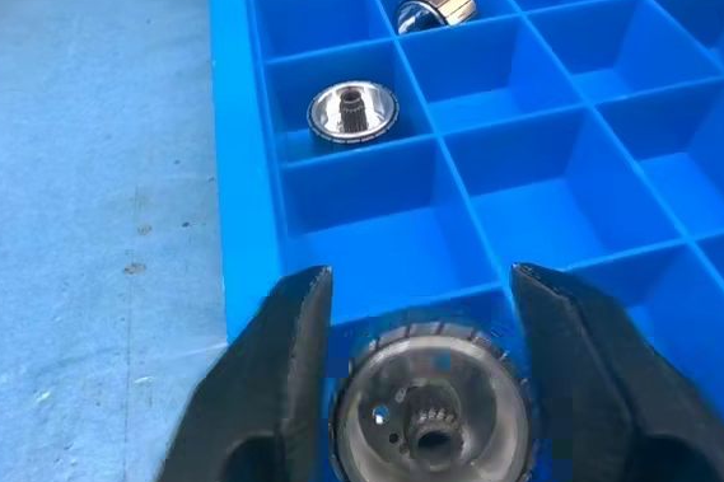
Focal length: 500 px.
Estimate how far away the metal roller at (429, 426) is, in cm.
9.0
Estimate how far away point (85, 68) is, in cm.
27.1
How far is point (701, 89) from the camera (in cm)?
16.8
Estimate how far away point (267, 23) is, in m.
0.230
